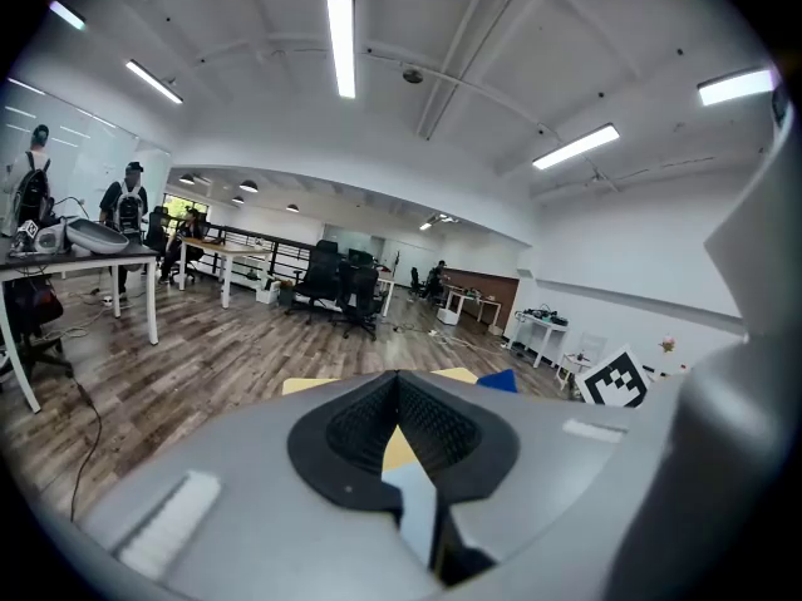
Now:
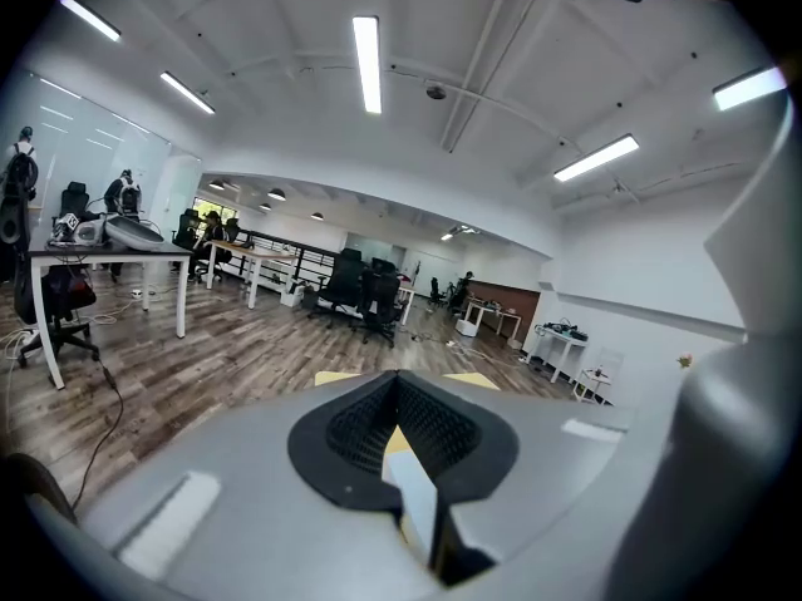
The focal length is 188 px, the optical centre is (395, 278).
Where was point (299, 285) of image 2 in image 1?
[274, 281]
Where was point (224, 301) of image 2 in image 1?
[197, 302]
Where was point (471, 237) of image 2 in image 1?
[449, 226]
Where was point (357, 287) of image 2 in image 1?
[334, 281]
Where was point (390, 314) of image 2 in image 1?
[370, 306]
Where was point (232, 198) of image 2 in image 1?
[204, 193]
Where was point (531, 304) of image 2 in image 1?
[510, 291]
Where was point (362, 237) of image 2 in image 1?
[339, 228]
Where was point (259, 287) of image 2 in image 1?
[232, 285]
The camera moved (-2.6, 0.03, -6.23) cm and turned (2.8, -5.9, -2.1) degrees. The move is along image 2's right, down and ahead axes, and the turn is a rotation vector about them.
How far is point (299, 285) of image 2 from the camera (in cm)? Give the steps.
Match in image 1: (274, 281)
Lens distortion: too large to triangulate
Depth by eye ≈ 295.1 cm
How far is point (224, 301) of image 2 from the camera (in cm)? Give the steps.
Match in image 1: (197, 302)
Lens distortion: too large to triangulate
Depth by eye ≈ 210.3 cm
